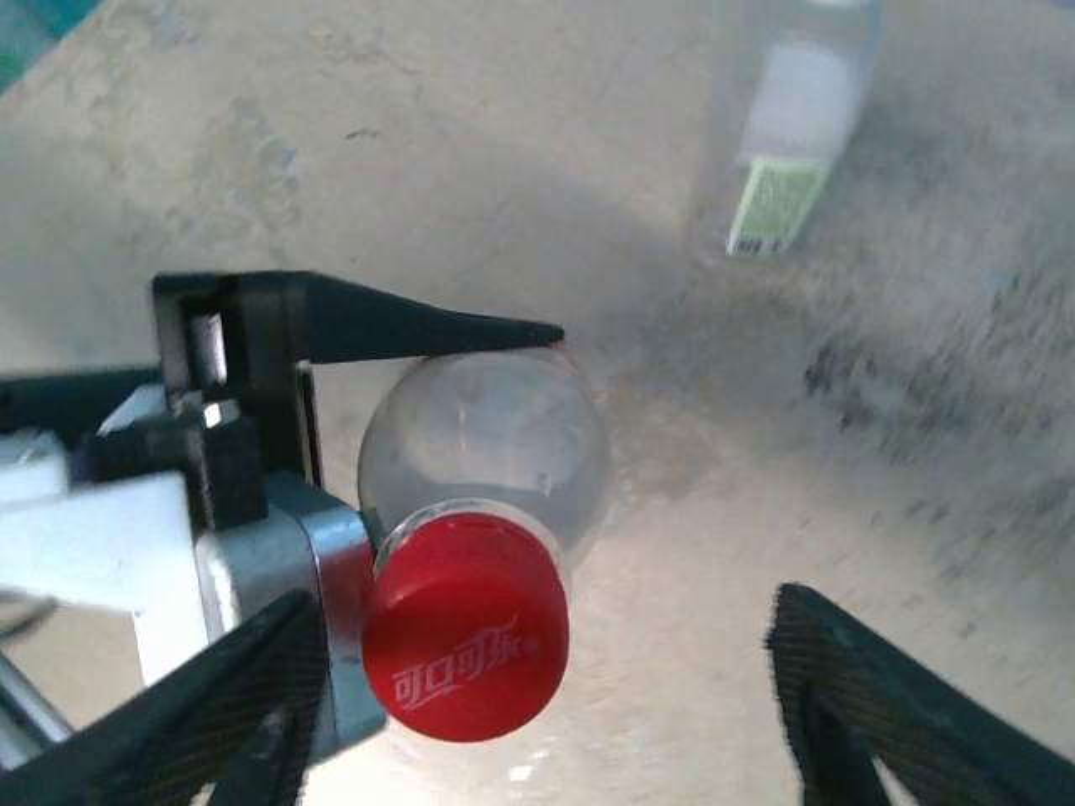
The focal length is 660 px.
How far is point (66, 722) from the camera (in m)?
0.346
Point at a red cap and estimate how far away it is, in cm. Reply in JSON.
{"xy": [464, 633], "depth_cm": 9.1}
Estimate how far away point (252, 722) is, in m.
0.076
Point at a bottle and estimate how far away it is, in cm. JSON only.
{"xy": [487, 457], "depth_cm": 15.0}
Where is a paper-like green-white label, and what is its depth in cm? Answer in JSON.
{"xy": [781, 192], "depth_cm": 29.3}
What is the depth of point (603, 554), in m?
0.346
